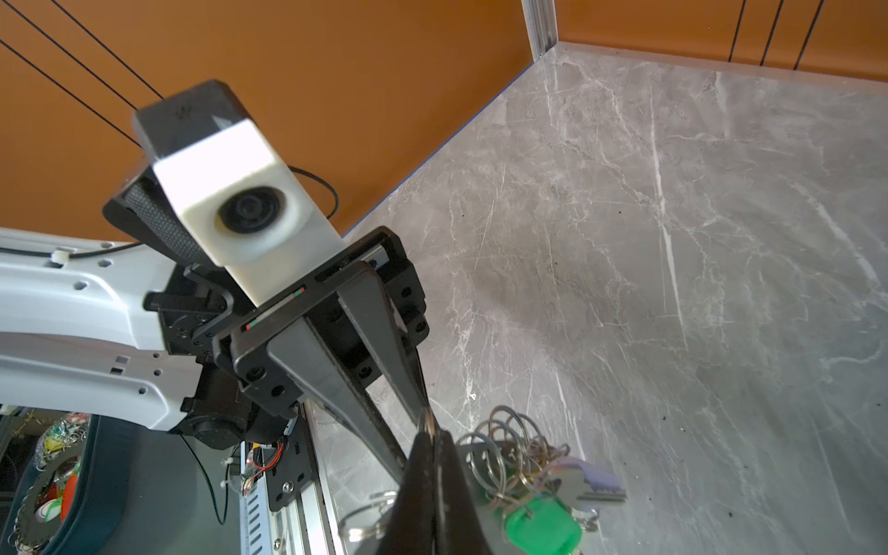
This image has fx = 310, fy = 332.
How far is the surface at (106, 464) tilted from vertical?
13°
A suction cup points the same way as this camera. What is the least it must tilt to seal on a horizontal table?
41°
